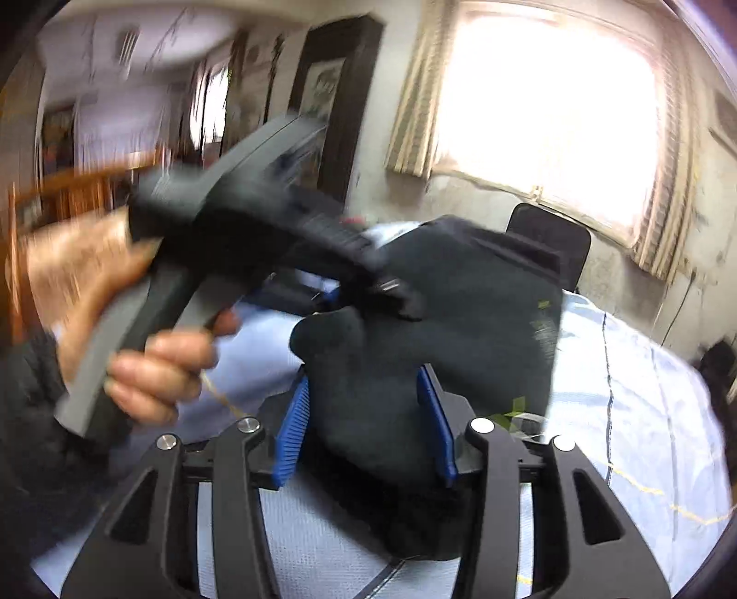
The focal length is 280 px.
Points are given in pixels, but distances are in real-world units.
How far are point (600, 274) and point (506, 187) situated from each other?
65.1cm

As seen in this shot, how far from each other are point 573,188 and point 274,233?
4.783 ft

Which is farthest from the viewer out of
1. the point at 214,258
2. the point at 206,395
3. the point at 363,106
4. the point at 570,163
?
the point at 363,106

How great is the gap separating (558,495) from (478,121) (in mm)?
1636

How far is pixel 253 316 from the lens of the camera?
1.107 feet

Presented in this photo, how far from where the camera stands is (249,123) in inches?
75.10

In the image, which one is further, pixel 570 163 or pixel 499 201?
pixel 499 201

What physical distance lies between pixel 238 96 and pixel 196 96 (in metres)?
1.985

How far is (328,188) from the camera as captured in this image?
173.4 centimetres

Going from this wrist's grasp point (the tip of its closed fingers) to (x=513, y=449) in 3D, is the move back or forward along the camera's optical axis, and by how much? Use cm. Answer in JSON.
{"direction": "back", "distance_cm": 6.6}

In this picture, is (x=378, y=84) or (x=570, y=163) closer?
(x=570, y=163)

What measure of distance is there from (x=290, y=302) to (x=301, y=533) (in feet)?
0.539

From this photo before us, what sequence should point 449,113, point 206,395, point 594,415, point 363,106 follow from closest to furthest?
point 206,395 → point 594,415 → point 449,113 → point 363,106

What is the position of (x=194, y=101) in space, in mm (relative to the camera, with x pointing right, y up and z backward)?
(-2502, 2916, -2779)

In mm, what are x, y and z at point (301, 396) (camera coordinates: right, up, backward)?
(-24, -35, -100)

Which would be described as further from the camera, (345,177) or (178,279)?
(345,177)

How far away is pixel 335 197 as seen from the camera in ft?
5.863

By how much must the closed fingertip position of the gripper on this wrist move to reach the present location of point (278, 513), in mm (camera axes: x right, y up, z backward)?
(-63, -114, -24)

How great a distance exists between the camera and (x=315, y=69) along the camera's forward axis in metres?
1.452

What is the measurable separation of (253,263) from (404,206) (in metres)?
1.626

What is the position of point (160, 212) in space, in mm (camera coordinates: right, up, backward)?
(-84, 36, -89)

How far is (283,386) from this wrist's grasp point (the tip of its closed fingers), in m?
0.161

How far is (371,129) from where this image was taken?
1560 millimetres

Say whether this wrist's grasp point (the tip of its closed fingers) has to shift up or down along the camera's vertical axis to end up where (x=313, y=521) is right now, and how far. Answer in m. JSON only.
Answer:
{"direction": "down", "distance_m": 0.119}

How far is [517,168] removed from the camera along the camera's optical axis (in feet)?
3.808

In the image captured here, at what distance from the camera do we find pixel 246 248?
106 millimetres

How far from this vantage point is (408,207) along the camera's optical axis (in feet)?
5.251
